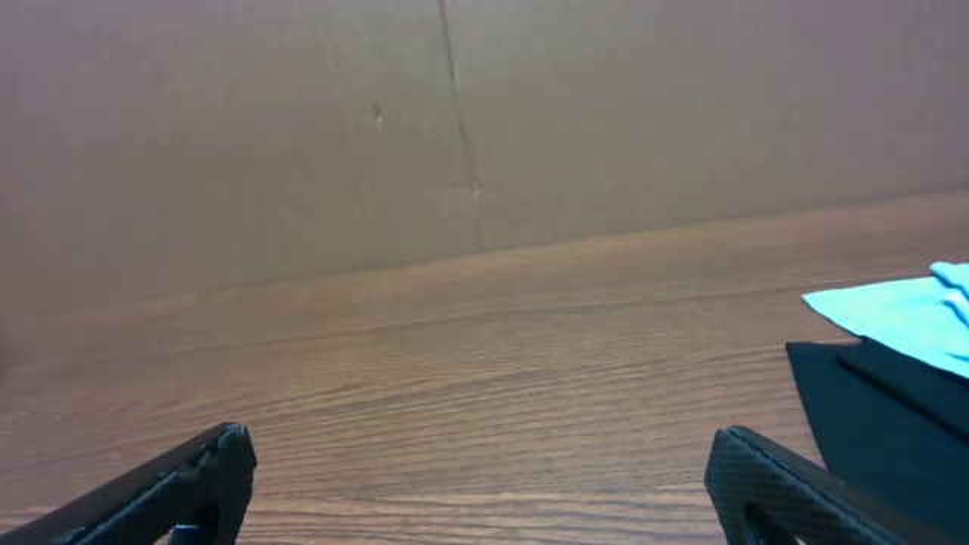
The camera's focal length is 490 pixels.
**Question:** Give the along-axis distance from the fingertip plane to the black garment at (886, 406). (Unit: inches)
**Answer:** around 6.6 in

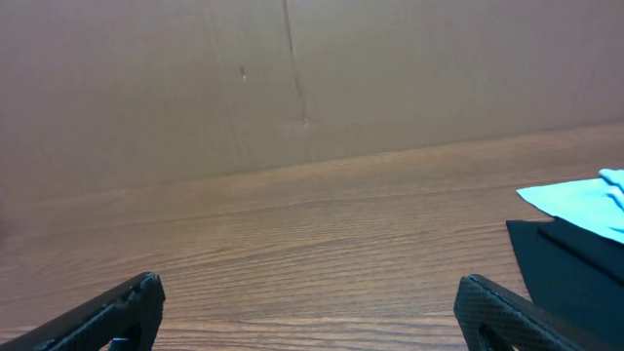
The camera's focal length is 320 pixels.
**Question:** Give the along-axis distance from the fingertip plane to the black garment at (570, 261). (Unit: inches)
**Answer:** around 6.6 in

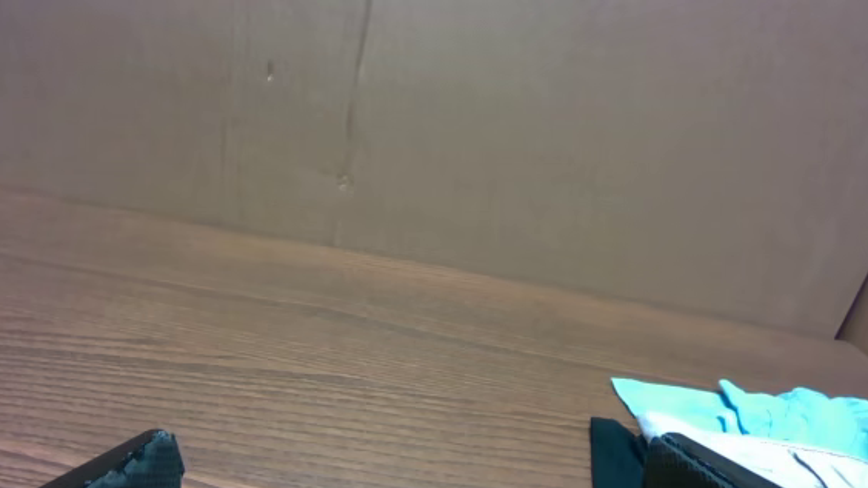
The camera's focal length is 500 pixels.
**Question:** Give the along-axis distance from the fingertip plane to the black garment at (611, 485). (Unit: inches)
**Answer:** around 7.2 in

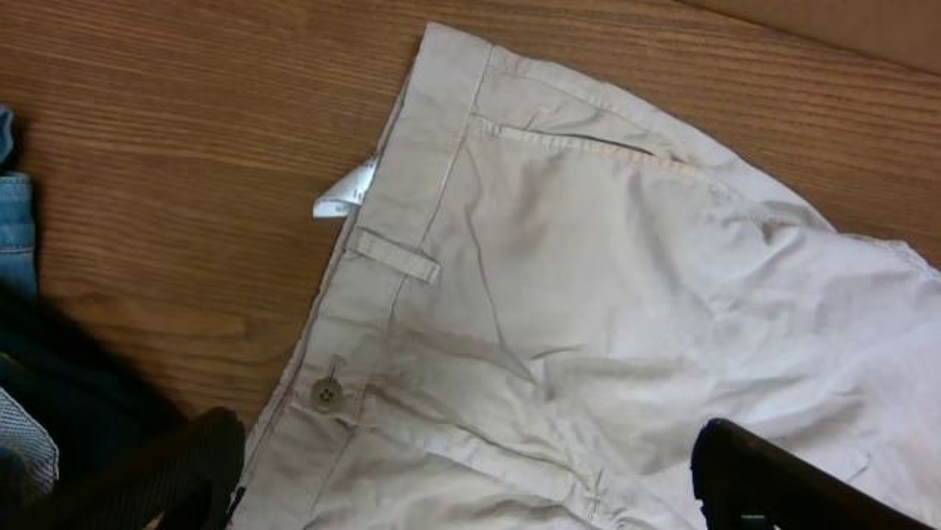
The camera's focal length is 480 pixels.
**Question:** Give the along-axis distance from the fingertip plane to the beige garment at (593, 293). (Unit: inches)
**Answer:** around 7.7 in

